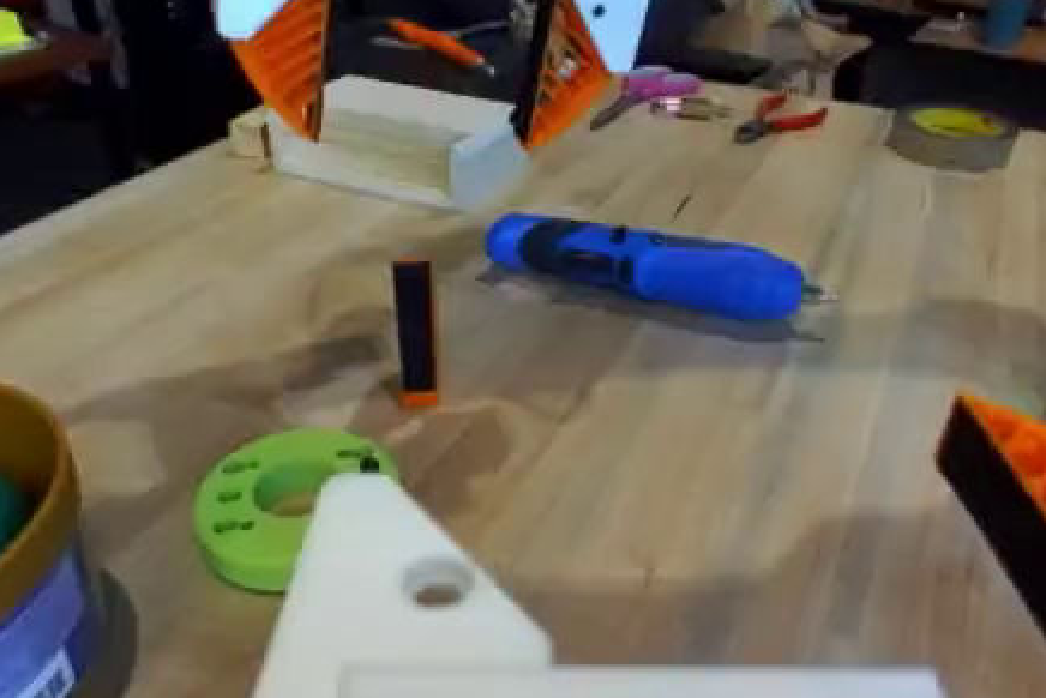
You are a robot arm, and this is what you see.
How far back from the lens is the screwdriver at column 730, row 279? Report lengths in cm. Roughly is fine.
About 52 cm.

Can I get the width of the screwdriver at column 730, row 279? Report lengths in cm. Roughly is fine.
About 4 cm.

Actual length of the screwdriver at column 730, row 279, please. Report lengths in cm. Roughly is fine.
About 23 cm.

